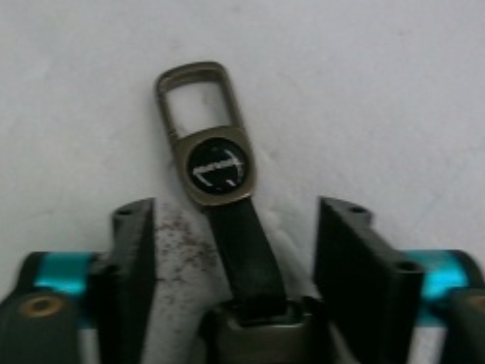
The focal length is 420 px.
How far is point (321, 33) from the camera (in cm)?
12.5
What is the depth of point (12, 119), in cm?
11.8
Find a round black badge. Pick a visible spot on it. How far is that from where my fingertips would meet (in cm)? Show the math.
Where the fingertips would meet: at (225, 241), depth ≈ 11.2 cm
Round black badge: at (217, 163), depth ≈ 10.6 cm
Forward = object depth - fingertip depth = 10.6 - 11.2 = -0.6 cm
Right of the fingertips ≈ -0.3 cm
Down from the fingertips ≈ -2.0 cm
Straight-line distance = sqrt(forward^2 + right^2 + down^2) = sqrt((-0.6)^2 + (-0.3)^2 + (-2.0)^2) = 2.1 cm
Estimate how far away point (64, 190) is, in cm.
11.3
